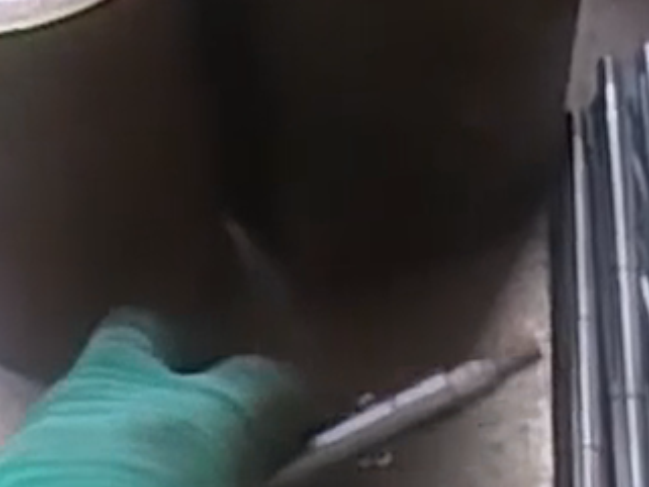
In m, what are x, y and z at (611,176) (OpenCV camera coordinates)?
(0.085, -0.020, 0.474)

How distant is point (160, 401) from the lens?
1.181 feet

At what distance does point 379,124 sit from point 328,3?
0.150 feet

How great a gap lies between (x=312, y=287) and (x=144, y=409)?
0.129 m

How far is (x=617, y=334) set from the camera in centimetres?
44.3

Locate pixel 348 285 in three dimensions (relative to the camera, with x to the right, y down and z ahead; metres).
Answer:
(0.007, 0.013, 0.480)

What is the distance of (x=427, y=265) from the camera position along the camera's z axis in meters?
0.479

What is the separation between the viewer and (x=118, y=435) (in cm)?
35.0

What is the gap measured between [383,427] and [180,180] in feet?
0.295

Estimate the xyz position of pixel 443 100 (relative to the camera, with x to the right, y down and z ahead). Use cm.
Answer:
(3.2, -3.9, 43.5)

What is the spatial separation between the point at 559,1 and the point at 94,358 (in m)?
0.169

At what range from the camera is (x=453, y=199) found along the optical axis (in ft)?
1.523

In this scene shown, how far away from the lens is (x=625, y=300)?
44.9 cm

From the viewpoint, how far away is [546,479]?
17.14 inches

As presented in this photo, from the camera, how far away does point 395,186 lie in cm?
46.4

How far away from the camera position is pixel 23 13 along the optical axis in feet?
1.184
